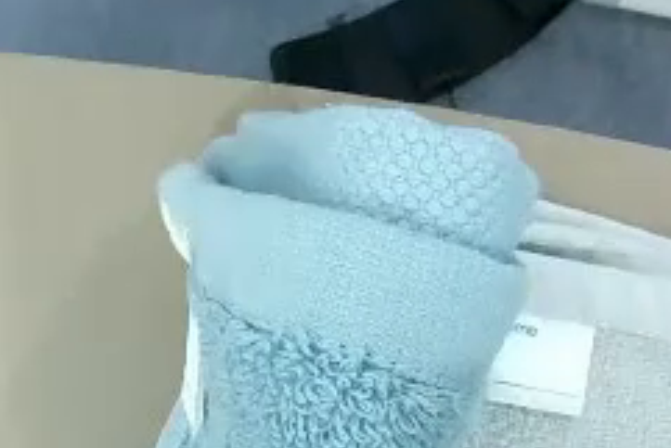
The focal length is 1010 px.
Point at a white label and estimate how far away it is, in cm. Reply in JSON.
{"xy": [541, 368], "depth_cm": 27.8}
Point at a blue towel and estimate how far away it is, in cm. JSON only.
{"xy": [349, 232], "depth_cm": 13.3}
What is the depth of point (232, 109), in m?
0.295
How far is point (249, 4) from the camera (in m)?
1.143
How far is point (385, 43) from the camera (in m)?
1.118
